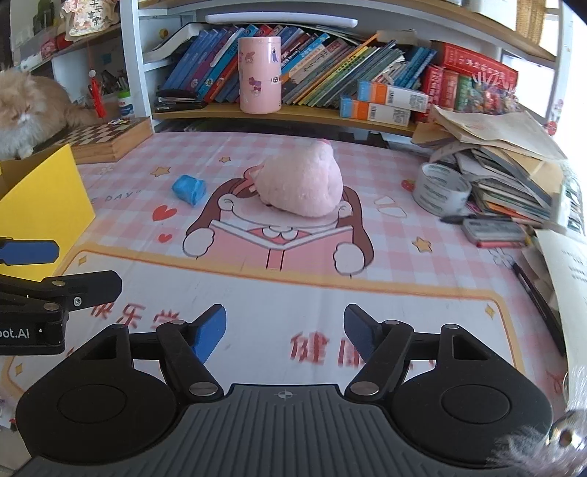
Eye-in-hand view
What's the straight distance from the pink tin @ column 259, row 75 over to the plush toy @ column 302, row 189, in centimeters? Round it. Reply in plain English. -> The plush toy @ column 302, row 189 lies at a distance from the pink tin @ column 259, row 75 of about 32 centimetres.
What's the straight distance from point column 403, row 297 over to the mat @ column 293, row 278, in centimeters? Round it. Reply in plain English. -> The mat @ column 293, row 278 lies at a distance from point column 403, row 297 of about 11 centimetres.
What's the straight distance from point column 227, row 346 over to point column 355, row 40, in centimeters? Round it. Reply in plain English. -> Point column 355, row 40 lies at a distance from point column 227, row 346 of about 61 centimetres.
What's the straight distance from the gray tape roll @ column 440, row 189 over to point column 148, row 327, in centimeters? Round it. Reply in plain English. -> Point column 148, row 327 lies at a distance from the gray tape roll @ column 440, row 189 of about 37 centimetres.
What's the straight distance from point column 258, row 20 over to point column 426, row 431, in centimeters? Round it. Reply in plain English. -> Point column 426, row 431 lies at a distance from point column 258, row 20 of about 63 centimetres.
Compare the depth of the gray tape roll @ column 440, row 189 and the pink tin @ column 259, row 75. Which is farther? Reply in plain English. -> Measured from the camera, the farther of the gray tape roll @ column 440, row 189 and the pink tin @ column 259, row 75 is the pink tin.
